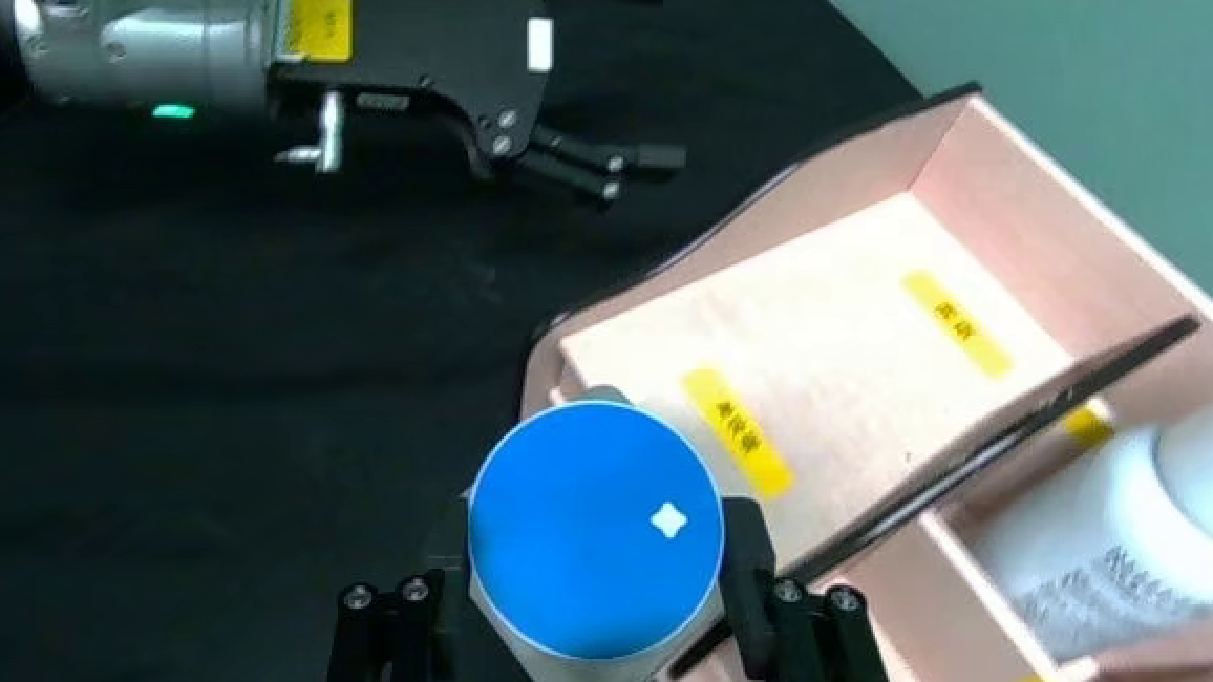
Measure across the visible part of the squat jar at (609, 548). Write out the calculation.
Physical size ≈ 4.7 cm
Edges: (466, 548), (722, 548)
Size in pixels = 722 − 466 = 256 px
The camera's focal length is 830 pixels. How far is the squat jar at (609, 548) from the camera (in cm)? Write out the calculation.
Depth = focal length × physical size / size in pixels = 830 × 4.7 / 256 = 15.2 cm
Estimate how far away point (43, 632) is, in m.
0.294
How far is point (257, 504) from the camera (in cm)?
32.9
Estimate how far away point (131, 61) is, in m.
0.268
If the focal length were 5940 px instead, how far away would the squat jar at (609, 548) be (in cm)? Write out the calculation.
Depth = focal length × physical size / size in pixels = 5940 × 4.7 / 256 = 109.1 cm
